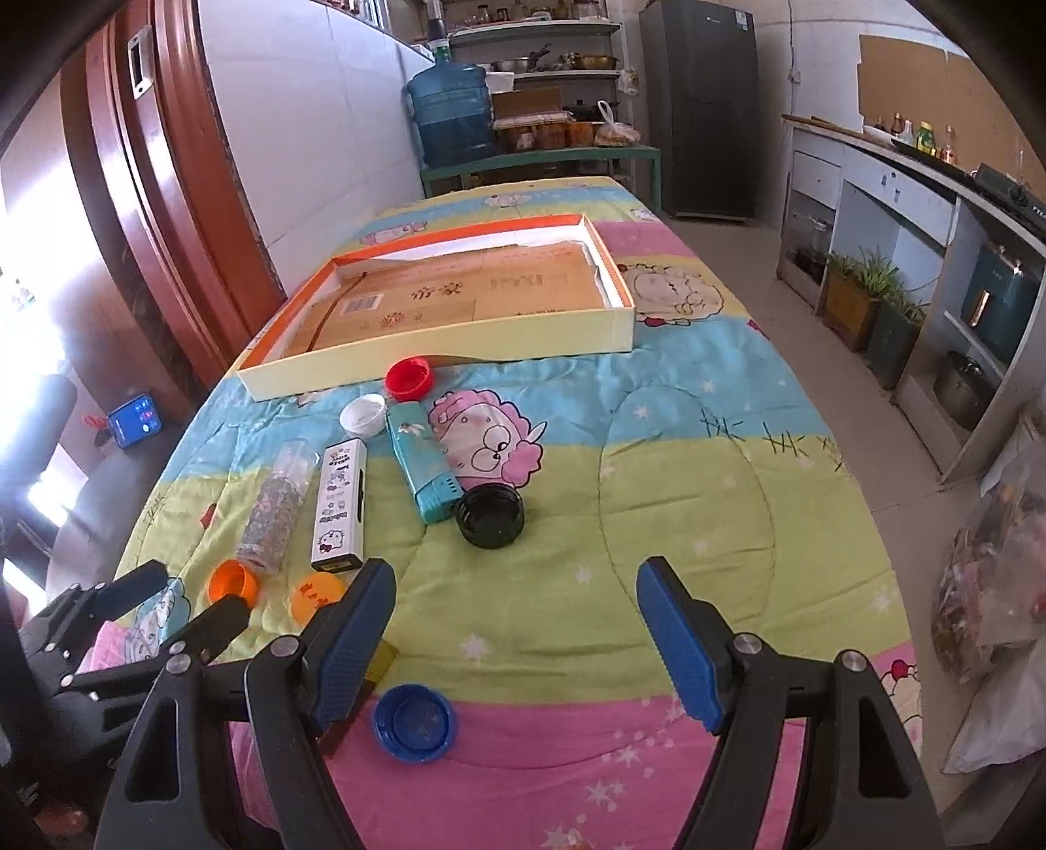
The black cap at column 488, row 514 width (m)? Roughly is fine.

Approximately 0.03m.

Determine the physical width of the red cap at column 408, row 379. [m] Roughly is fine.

Approximately 0.03m.

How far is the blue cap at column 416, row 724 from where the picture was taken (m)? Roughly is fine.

Approximately 0.12m.

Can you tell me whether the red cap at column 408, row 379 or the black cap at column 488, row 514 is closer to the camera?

The black cap.

